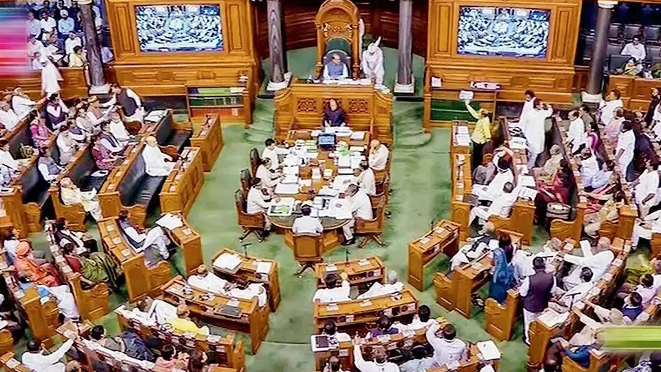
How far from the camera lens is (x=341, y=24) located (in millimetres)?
15976

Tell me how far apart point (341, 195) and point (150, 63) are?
6.39 metres

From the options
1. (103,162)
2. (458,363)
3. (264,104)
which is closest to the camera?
(458,363)

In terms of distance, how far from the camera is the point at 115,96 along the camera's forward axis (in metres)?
15.6

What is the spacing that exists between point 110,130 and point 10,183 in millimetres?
2119

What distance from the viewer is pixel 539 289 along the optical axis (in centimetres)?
980

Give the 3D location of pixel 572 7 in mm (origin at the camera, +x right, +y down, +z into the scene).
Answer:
(4779, -3515, 15282)

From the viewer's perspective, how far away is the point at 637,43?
53.7 ft

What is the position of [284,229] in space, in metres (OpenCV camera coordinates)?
(-0.75, 0.71, 12.66)

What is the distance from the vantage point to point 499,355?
9.22 meters

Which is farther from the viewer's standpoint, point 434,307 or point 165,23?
point 165,23

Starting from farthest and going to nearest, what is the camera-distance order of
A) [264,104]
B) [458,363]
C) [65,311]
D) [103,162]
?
[264,104], [103,162], [65,311], [458,363]

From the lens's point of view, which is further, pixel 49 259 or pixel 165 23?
pixel 165 23

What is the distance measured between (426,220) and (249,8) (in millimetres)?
6226

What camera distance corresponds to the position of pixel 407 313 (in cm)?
1027

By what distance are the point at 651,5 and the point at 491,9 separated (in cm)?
428

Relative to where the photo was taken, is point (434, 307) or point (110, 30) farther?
point (110, 30)

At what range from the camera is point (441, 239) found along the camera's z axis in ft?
37.8

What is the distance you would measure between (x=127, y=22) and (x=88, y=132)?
9.97 feet

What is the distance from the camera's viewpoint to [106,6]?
16.1 m

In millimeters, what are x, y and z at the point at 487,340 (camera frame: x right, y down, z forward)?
(2129, 2096, 10541)

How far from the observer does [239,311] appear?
10.3 meters

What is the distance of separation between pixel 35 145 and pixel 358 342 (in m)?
8.42
